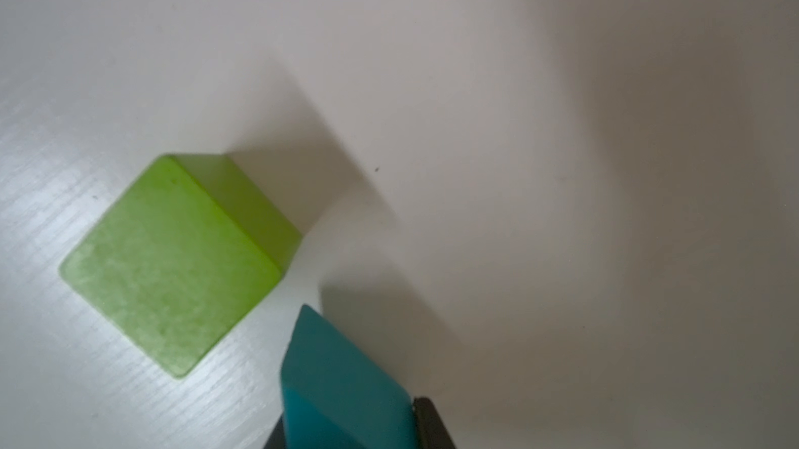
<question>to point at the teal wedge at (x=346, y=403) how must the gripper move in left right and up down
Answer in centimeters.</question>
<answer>Left by 0.2 centimetres, up by 2.4 centimetres</answer>
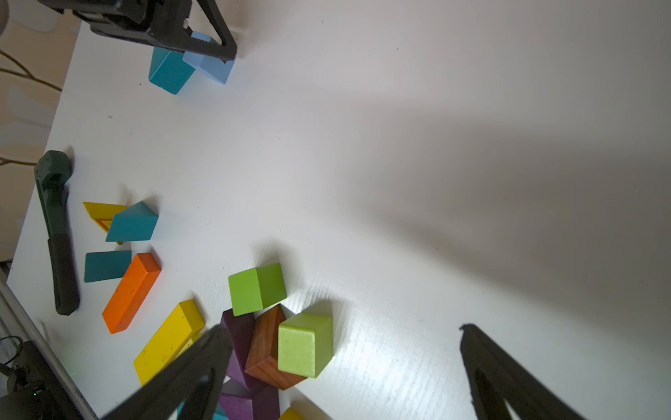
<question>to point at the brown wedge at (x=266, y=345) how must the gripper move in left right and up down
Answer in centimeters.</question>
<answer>Left by 5.5 centimetres, down by 7.9 centimetres</answer>
